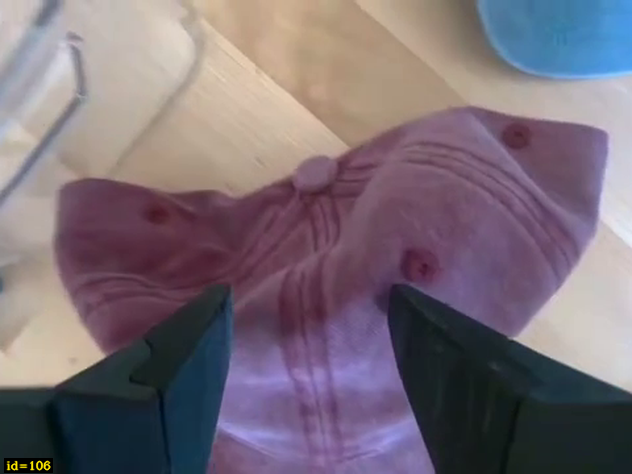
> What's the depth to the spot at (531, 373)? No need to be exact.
7 cm.
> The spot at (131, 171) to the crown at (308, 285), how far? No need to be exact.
12 cm.
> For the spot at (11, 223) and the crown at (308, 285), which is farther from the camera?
The spot at (11, 223).
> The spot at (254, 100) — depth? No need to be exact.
19 cm.
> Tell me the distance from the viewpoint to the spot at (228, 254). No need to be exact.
16 cm.
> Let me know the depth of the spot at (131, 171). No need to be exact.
19 cm.
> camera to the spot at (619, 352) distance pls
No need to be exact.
20 cm.
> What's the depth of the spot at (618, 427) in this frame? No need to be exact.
5 cm.
